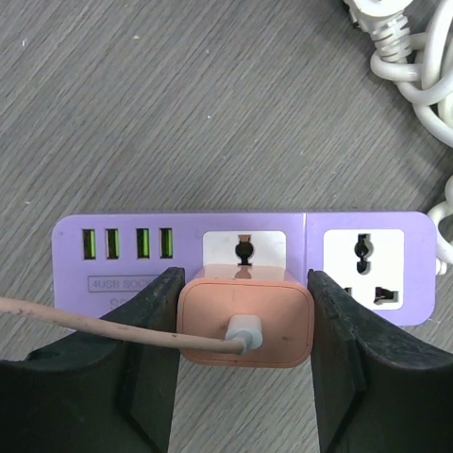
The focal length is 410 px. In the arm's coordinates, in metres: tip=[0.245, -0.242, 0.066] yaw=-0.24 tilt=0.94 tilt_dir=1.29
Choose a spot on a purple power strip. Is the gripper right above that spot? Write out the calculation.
Purple power strip: pixel (99, 282)
Going straight down, the gripper lands at: (244, 277)
Error right in the picture ≈ -0.058 m
Error up in the picture ≈ -0.003 m
Picture right, in the arm's axes = (cos(yaw), sin(yaw)) = (cos(-0.24), sin(-0.24)) = (0.971, -0.238)
Picture up, in the arm's axes = (-sin(yaw), cos(yaw)) = (0.238, 0.971)
Move = error right × picture right + error up × picture up = -0.058 × (0.971, -0.238) + (-0.003) × (0.238, 0.971) = (-0.057, 0.011) m
Target = tip + move = (0.245, -0.242) + (-0.057, 0.011) = (0.188, -0.231) m
Distance to move = √((-0.057)² + 0.011²) = 0.058 m
Lined up (within 0.02 m)? 0.058 ≥ 0.02, so no
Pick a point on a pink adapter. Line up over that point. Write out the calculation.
Pink adapter: pixel (249, 302)
Going straight down, the gripper lands at: (244, 277)
Error right in the picture ≈ 0.001 m
Error up in the picture ≈ -0.006 m
Picture right, in the arm's axes = (cos(yaw), sin(yaw)) = (cos(-0.24), sin(-0.24)) = (0.971, -0.238)
Picture up, in the arm's axes = (-sin(yaw), cos(yaw)) = (0.238, 0.971)
Move = error right × picture right + error up × picture up = 0.001 × (0.971, -0.238) + (-0.006) × (0.238, 0.971) = (0.000, -0.006) m
Target = tip + move = (0.245, -0.242) + (0.000, -0.006) = (0.245, -0.248) m
Distance to move = √(0.000² + (-0.006)²) = 0.006 m
Already lined up (within 0.02 m)? 0.006 < 0.02, so yes
